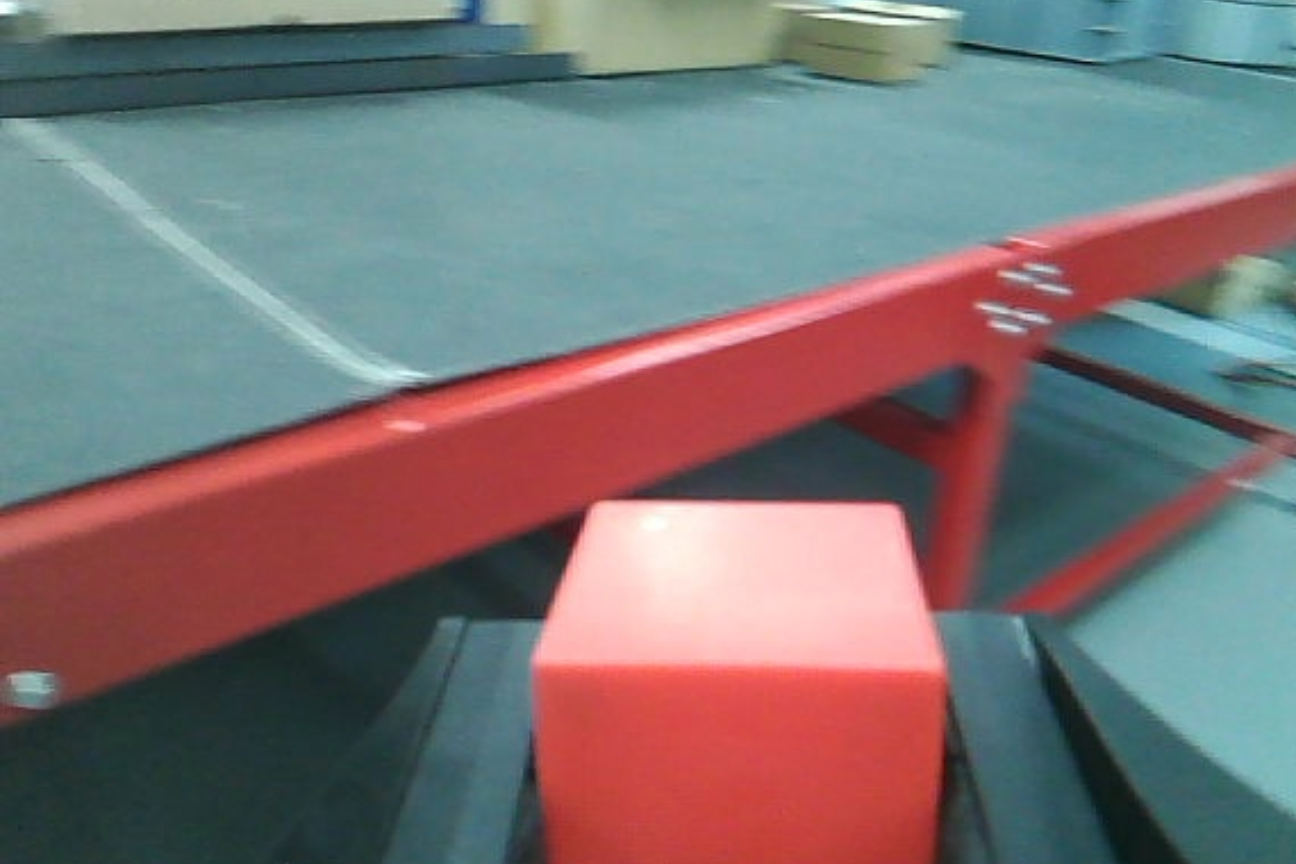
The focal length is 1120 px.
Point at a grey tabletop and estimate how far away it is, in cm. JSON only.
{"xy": [569, 196], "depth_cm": 112.4}
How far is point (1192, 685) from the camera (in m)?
1.818
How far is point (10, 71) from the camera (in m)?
1.238
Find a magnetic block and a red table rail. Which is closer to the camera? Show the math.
Magnetic block: pixel (740, 733), depth ≈ 9.2 cm
Red table rail: pixel (569, 426), depth ≈ 74.0 cm
Depths: 9.2 < 74.0
Closer: magnetic block
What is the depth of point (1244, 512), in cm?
236.0
